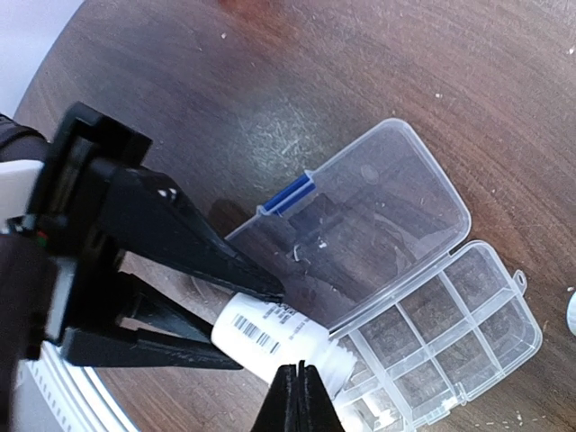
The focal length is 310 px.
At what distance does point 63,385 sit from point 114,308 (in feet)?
0.74

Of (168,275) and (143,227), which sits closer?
(143,227)

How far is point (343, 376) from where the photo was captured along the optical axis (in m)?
0.10

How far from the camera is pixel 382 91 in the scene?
16.0 centimetres

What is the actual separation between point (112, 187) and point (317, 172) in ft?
0.35

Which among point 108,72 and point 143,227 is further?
point 108,72

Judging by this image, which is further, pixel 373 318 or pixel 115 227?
pixel 373 318

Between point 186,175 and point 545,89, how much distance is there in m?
0.24

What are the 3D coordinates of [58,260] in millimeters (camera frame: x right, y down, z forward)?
(-76, 15, 79)

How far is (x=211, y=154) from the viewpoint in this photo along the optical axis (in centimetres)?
18.9

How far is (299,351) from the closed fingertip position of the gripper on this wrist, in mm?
13

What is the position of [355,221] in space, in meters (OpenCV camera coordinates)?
(0.032, 0.004, 0.155)

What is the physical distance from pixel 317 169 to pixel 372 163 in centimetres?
3.0

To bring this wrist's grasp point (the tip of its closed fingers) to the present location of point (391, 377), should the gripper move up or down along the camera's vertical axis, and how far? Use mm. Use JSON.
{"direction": "down", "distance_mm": 30}

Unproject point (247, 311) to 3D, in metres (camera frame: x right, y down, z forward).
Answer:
(-0.017, 0.038, 0.112)

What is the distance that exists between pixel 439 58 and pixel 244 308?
0.561 ft

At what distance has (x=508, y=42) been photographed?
0.452ft

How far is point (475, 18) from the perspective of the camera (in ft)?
0.48

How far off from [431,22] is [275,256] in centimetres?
17.5

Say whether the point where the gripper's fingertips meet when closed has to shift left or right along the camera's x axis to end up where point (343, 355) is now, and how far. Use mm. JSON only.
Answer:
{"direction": "right", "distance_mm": 18}

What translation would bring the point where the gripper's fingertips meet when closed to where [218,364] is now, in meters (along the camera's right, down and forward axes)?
(-0.033, 0.009, 0.022)

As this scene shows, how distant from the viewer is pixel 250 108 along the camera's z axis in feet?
0.61

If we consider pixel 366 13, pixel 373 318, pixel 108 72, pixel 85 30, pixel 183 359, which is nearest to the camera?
pixel 183 359

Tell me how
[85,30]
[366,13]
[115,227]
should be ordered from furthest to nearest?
[85,30]
[366,13]
[115,227]

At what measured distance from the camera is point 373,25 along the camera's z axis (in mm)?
167

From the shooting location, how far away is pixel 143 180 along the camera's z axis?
0.09 meters

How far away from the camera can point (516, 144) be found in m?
0.13
